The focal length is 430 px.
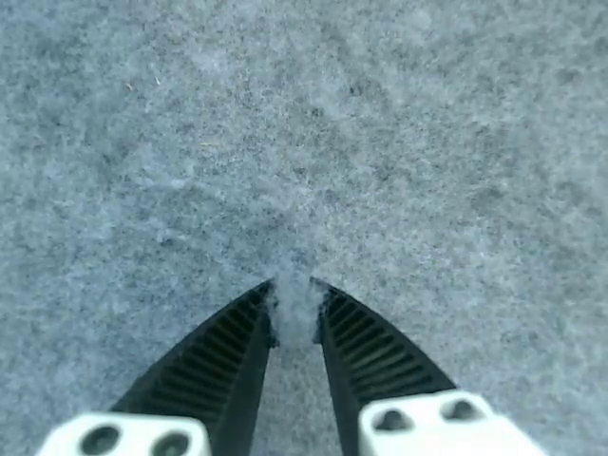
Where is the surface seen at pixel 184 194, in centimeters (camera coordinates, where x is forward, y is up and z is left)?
(13.4, 1.0, 3.7)

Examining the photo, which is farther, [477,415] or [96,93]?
[96,93]

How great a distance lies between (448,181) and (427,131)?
1.7 cm

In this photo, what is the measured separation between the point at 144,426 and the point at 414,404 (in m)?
0.046

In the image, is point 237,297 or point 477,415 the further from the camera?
point 237,297

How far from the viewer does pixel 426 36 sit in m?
0.131

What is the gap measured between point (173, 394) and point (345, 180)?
7.7 cm

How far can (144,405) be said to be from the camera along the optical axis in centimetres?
8.0

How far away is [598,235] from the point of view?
0.127 m

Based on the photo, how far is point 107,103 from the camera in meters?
0.137

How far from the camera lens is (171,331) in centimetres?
13.4

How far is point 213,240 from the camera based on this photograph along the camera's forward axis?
13.4 centimetres

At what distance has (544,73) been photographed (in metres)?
0.129

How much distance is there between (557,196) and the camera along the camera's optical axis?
0.128 metres

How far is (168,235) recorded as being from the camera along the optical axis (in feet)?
0.441

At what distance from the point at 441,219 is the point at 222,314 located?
0.070 metres

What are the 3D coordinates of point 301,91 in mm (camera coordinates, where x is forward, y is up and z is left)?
(133, 42, 1)

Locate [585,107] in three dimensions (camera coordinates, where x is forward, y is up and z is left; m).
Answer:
(0.128, 0.036, -0.084)

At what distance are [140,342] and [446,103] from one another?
4.71 inches

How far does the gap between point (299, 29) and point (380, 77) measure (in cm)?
2.9

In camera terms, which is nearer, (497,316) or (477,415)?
(477,415)
